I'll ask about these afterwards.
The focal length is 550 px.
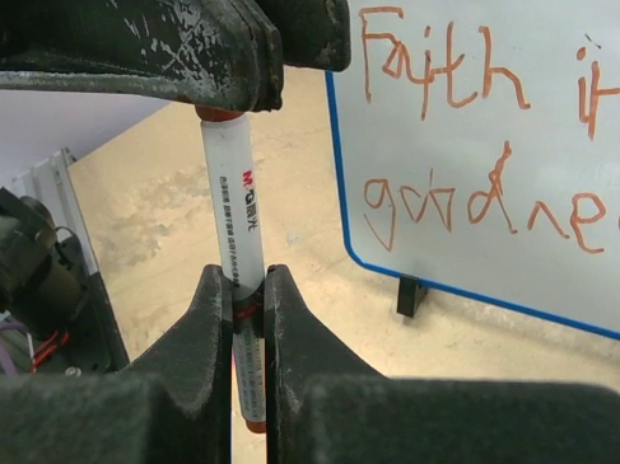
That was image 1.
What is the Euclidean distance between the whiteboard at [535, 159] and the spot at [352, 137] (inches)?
Best guess: 4.7 inches.
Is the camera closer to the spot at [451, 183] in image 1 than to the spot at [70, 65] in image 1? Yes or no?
No.
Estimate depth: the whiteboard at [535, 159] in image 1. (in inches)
Its depth is about 12.7 inches.
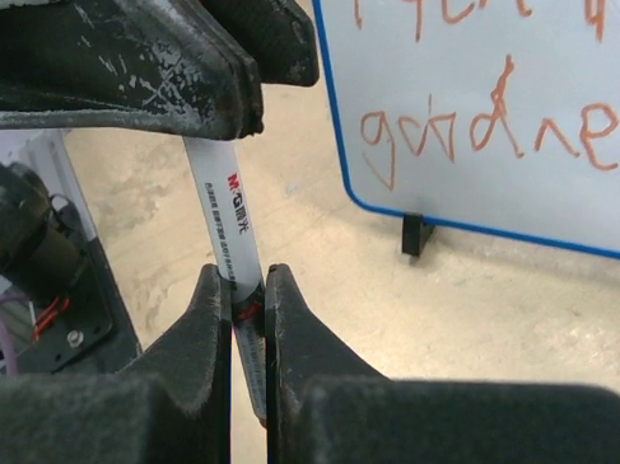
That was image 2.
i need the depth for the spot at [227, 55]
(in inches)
It's about 3.3 inches away.
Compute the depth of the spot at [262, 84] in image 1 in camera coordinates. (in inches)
Looks like 3.3 inches.
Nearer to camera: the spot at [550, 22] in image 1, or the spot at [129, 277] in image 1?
The spot at [550, 22] in image 1 is closer.
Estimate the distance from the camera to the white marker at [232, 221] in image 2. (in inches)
4.8 inches.
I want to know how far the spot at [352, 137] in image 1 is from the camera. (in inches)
That's 15.1 inches.
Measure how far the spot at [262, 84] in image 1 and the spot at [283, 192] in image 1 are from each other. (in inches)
roughly 18.6 inches
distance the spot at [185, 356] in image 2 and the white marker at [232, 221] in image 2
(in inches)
It's about 1.7 inches.
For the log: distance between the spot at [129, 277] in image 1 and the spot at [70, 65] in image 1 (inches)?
Best guess: 18.4 inches.
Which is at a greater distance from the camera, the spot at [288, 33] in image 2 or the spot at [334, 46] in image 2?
Farther: the spot at [334, 46] in image 2
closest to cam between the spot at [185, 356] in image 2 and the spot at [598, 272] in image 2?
Pretty sure it's the spot at [185, 356] in image 2.
